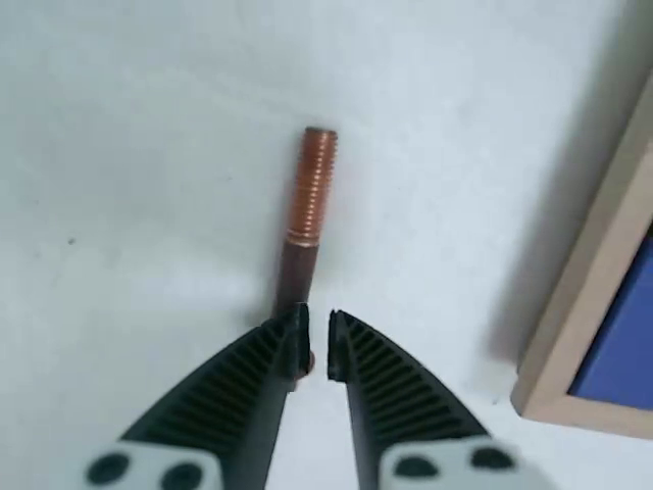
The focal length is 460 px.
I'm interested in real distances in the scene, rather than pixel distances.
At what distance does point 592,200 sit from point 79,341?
0.575 feet

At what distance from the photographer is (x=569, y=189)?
0.142 metres

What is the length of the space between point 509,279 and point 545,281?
0.039 feet

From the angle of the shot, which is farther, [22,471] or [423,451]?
[22,471]

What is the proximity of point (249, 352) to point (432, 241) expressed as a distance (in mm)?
71

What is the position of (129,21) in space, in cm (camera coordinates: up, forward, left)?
(5.7, 11.7, 5.2)

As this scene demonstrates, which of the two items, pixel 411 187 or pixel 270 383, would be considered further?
pixel 411 187

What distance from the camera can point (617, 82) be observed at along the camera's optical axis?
129mm

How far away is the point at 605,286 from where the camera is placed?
0.139 m

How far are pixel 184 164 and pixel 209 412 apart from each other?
7.3cm

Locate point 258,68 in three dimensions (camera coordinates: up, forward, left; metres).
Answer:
(0.047, 0.123, 0.020)

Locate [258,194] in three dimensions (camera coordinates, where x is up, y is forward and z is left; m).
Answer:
(0.015, 0.138, 0.023)

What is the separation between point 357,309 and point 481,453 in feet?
0.276

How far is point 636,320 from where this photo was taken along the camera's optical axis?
14.2 centimetres

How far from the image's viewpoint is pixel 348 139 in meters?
0.133

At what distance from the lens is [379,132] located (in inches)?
5.21

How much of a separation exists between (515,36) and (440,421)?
0.100 meters

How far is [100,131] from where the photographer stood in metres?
0.128

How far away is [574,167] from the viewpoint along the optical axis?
13.9 centimetres

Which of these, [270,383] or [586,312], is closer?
[270,383]

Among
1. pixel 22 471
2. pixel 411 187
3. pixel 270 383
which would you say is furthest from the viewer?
pixel 22 471

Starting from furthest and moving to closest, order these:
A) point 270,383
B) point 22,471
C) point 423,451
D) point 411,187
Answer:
point 22,471 → point 411,187 → point 270,383 → point 423,451

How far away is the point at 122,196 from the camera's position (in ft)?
0.447
